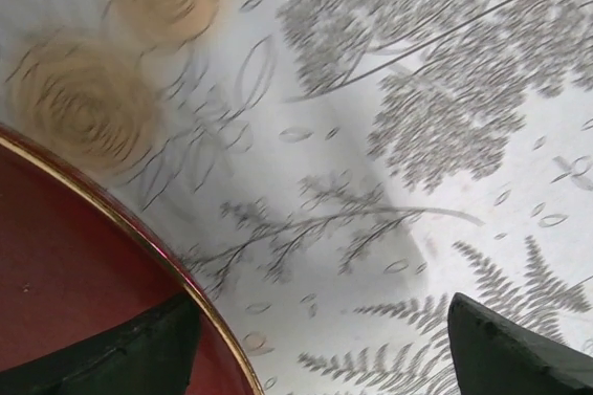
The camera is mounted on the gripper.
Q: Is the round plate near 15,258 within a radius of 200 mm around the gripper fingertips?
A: Yes.
